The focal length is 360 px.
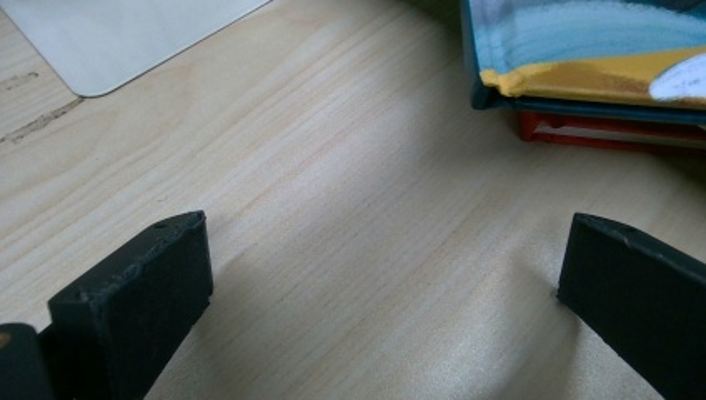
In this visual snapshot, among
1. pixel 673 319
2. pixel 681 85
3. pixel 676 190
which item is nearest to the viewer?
pixel 673 319

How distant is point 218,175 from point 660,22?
0.415 ft

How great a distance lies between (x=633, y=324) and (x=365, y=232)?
6.3cm

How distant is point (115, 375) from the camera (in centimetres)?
5.4

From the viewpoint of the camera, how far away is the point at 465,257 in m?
0.10

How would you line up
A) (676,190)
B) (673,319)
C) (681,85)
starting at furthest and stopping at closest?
1. (676,190)
2. (681,85)
3. (673,319)

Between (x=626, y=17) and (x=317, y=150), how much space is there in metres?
0.09

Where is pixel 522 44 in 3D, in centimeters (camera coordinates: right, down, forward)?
(4.2, -3.8, 8.8)

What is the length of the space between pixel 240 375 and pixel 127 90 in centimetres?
10.6

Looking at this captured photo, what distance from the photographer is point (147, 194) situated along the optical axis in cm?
10.9

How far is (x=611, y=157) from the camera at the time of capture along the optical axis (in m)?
0.12

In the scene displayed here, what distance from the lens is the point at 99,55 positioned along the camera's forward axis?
0.14 m

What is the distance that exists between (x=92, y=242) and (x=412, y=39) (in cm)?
12.9

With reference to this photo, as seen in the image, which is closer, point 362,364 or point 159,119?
point 362,364

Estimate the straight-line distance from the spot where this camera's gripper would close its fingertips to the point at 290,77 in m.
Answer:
0.06

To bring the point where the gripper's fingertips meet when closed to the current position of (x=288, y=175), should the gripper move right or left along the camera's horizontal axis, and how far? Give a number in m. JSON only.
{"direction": "left", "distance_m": 0.030}

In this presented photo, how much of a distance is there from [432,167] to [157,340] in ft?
0.28

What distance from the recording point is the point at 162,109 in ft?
0.41

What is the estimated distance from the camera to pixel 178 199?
10.9cm

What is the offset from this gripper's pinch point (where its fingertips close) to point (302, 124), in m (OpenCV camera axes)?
(-0.027, -0.033, 0.008)

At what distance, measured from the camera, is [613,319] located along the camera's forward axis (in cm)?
7.2

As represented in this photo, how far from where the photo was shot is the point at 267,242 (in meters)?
0.10

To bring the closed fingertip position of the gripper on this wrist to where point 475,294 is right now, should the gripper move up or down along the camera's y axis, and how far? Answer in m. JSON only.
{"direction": "down", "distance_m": 0.018}

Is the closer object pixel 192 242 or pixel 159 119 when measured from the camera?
pixel 192 242

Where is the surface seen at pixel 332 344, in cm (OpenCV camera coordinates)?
(-0.5, 3.6, 9.1)

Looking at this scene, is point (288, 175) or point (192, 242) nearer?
point (192, 242)

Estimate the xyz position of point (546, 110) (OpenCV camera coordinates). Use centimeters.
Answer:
(4.8, -2.2, 9.0)
